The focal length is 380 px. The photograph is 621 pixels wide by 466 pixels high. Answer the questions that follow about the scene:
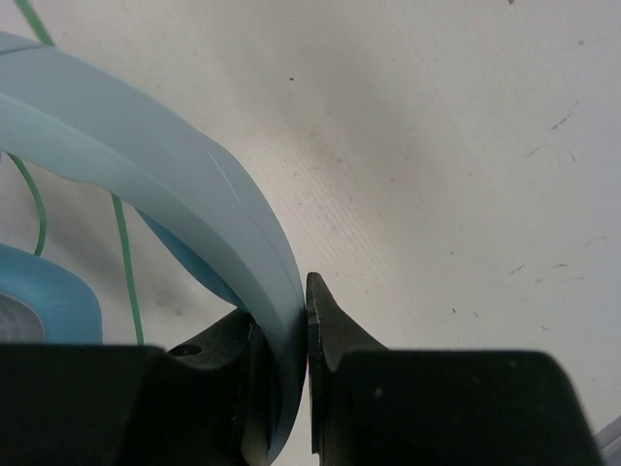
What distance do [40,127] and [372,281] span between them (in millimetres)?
284

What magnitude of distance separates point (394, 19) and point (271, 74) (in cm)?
11.0

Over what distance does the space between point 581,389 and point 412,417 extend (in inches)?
16.94

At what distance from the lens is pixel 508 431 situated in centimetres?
3.0

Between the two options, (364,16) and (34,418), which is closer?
(34,418)

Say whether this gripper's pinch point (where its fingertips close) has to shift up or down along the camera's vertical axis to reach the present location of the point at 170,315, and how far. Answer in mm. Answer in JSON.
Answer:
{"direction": "down", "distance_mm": 45}

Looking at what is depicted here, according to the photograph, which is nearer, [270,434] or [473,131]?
[270,434]

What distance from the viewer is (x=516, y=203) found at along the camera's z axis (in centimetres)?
33.2

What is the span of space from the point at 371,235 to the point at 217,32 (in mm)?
201

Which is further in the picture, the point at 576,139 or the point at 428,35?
the point at 576,139

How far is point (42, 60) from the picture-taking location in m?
0.072

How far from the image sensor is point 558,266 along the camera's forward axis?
34.2cm

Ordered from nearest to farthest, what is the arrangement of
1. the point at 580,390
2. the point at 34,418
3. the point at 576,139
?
1. the point at 34,418
2. the point at 576,139
3. the point at 580,390

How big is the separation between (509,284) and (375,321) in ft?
0.415

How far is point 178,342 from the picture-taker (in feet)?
1.019

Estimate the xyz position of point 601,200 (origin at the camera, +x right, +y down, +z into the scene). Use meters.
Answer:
(0.263, -0.035, 0.340)

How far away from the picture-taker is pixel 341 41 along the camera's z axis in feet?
0.990

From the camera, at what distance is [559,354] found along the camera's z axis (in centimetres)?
35.1

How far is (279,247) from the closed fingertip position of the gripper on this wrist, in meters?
0.049

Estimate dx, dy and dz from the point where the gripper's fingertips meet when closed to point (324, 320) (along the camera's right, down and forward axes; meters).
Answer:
(0.010, 0.004, -0.052)

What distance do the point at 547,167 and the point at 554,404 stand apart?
1.189 feet

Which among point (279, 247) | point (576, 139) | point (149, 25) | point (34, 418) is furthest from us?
point (576, 139)

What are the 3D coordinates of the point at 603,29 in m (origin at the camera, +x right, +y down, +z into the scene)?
(0.252, -0.180, 0.325)

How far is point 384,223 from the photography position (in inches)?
12.61

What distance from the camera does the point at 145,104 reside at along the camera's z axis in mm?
81

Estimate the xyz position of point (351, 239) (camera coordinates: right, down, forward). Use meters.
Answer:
(0.034, 0.000, 0.319)

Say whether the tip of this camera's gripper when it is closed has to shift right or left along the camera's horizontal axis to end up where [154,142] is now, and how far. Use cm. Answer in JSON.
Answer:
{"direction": "left", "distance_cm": 2.5}
